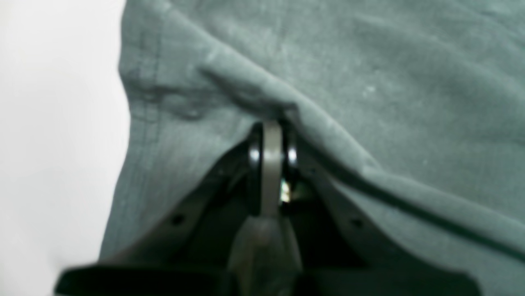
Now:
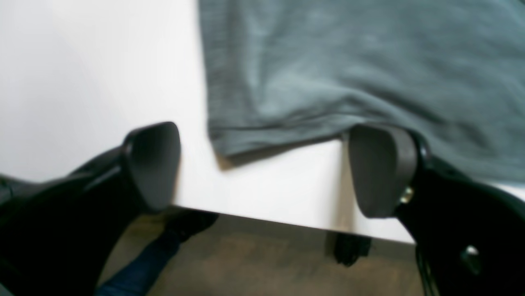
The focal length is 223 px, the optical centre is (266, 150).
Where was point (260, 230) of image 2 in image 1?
out of view
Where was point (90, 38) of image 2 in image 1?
out of view
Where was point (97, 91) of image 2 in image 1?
out of view
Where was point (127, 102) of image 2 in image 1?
out of view
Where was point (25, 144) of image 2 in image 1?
out of view
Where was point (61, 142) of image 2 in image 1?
out of view
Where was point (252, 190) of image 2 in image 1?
out of view
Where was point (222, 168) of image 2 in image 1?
out of view
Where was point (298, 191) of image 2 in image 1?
out of view
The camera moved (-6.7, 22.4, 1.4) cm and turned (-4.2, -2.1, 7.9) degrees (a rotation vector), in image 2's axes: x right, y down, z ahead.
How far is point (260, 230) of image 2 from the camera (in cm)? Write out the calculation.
In image 1: out of view, so can't triangulate
Estimated depth ≈ 78.2 cm
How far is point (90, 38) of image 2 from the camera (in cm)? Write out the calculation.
In image 1: out of view, so can't triangulate
Estimated depth ≈ 12.5 cm
